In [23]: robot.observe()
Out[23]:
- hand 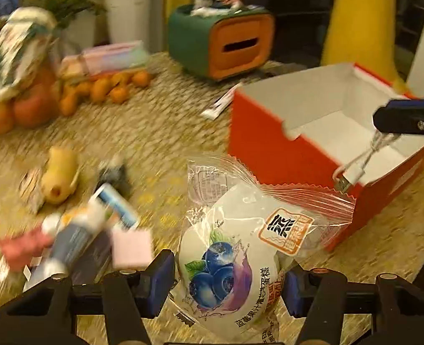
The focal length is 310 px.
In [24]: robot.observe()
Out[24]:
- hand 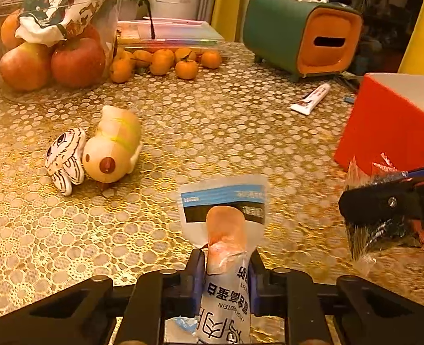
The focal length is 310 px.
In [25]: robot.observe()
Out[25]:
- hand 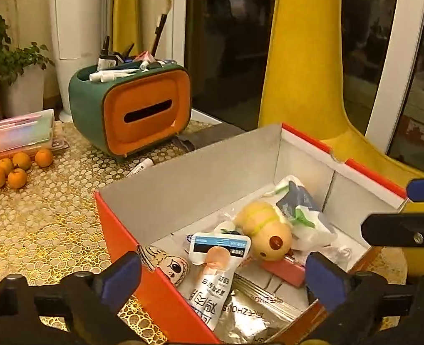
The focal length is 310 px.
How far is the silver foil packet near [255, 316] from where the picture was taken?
0.254 m, roughly.
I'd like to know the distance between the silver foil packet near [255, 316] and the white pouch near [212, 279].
~0.052 m
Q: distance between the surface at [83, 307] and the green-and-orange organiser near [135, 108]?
I get 0.454 m.
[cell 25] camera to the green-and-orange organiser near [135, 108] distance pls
I'd estimate 0.497 m.
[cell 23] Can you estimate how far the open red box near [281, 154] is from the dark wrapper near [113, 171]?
About 0.213 m, straight-line.
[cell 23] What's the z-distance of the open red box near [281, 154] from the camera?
Estimated at 0.355 m.
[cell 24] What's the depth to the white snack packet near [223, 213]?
Around 0.139 m.
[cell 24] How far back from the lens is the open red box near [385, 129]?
Estimated at 0.271 m.
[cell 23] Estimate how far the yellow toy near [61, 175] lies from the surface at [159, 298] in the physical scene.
It comes to 0.318 m.
